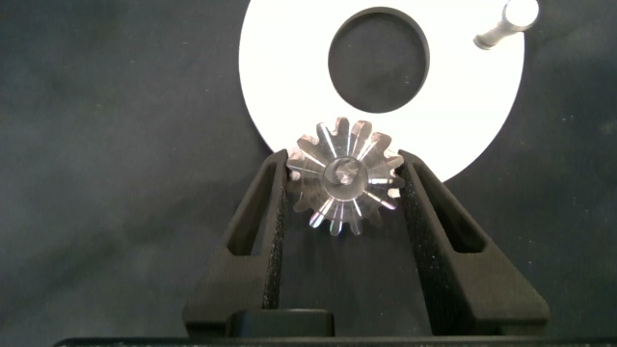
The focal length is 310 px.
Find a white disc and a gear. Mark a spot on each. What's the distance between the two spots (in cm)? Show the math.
White disc: at (444, 126), depth ≈ 15.3 cm
Gear: at (341, 164), depth ≈ 11.2 cm
Gap in the image plane ≈ 5.8 cm
Depth gap = 15.3 − 11.2 = 4.1 cm
Distance = √(gap in the image plane² + depth gap²) = √(5.8² + 4.1²) = 7.1 cm
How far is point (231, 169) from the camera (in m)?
0.172
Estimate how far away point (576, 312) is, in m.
0.168
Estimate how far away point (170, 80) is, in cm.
16.7
